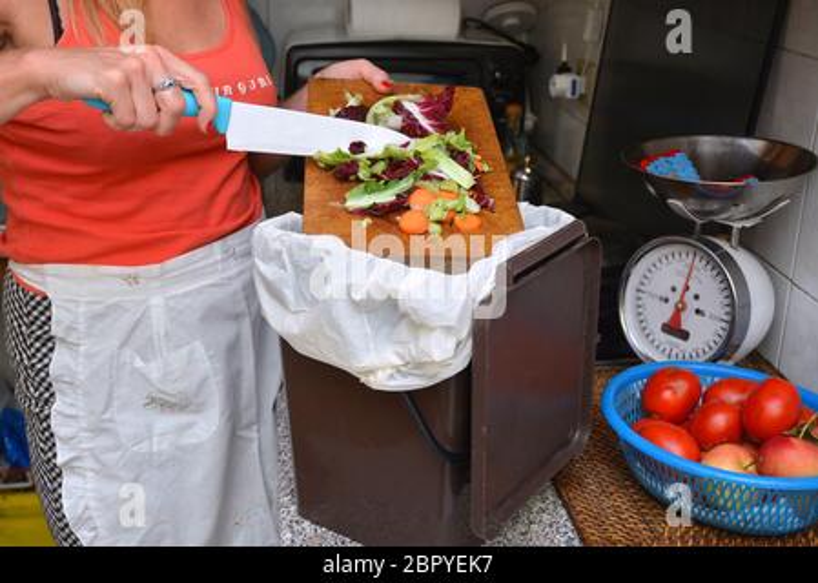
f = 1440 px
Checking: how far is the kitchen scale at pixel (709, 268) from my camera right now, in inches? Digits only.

61

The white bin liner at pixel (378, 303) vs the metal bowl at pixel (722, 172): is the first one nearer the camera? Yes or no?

yes

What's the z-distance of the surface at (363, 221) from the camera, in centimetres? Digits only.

137

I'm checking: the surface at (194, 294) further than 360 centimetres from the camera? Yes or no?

no

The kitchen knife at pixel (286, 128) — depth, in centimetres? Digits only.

145

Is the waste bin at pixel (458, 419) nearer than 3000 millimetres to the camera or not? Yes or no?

yes

